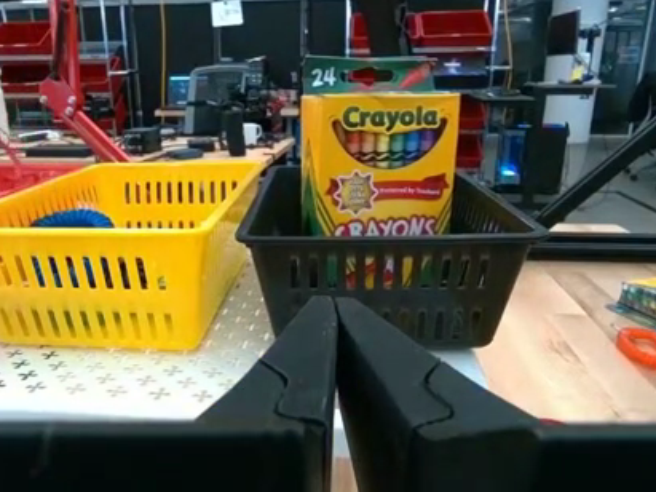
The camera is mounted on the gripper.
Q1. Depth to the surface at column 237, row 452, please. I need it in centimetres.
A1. 3.5 centimetres.

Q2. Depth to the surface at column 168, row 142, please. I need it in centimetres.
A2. 229.2 centimetres.

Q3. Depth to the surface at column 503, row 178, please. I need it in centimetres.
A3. 390.6 centimetres.

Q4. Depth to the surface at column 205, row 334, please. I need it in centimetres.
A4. 22.6 centimetres.

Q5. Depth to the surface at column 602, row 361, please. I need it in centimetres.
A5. 47.9 centimetres.

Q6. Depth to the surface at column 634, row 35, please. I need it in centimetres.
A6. 431.0 centimetres.

